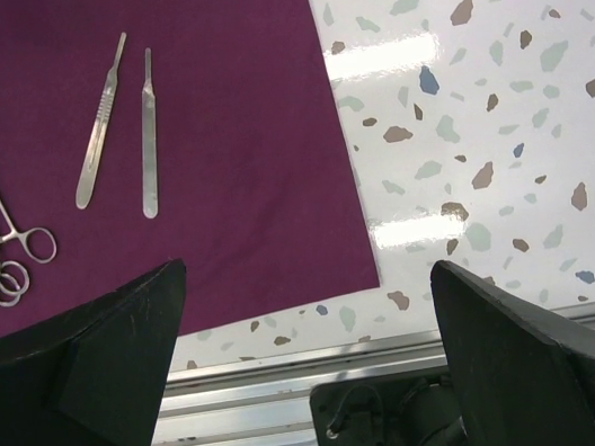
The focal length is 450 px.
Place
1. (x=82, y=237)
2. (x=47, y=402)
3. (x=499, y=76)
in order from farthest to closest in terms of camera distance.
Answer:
(x=82, y=237) > (x=499, y=76) > (x=47, y=402)

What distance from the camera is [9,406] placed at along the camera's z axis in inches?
2.51

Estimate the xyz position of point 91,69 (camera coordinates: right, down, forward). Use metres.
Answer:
(-0.152, -0.114, 0.330)

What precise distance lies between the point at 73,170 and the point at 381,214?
0.239 meters

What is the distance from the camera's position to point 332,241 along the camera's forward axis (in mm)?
341

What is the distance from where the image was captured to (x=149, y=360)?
0.117 metres

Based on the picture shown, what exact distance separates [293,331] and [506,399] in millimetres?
276

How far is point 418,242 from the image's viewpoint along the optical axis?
0.339 meters

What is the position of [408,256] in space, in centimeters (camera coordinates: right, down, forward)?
(8.6, 2.6, 34.2)

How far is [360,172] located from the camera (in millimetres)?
333

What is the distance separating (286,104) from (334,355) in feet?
0.662

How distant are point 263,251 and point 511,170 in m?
0.197

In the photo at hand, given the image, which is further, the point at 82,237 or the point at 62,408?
the point at 82,237

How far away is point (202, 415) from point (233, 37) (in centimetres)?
30.4

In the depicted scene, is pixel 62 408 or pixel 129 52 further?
pixel 129 52

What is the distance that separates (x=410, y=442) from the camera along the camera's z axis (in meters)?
0.307

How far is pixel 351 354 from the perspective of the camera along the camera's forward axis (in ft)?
1.181

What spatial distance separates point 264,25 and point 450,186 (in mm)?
181

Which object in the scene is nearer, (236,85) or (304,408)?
(236,85)

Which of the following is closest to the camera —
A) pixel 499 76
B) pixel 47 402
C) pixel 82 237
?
pixel 47 402

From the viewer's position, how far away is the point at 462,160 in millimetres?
326

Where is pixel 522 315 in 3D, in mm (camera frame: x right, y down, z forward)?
(48, 20, 92)

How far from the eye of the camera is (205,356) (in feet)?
1.205
